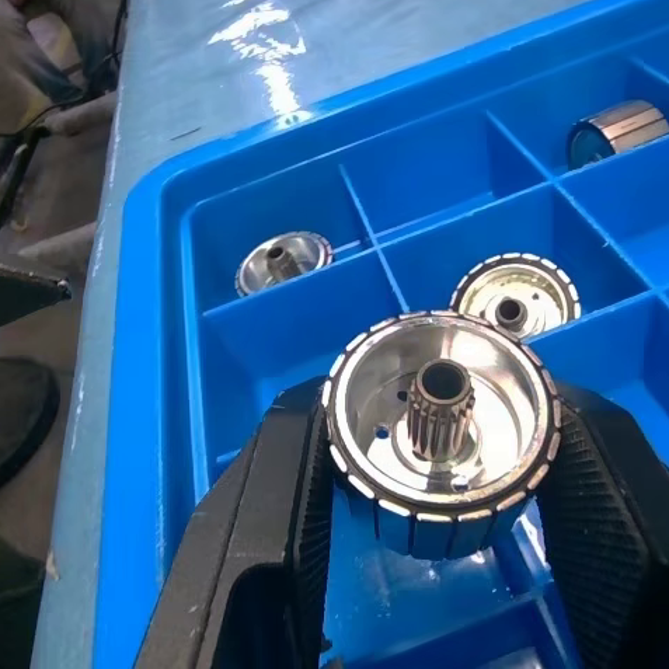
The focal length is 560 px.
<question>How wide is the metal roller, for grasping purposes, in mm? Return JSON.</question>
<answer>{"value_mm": 35}</answer>
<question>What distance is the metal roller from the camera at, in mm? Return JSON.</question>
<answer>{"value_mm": 79}</answer>
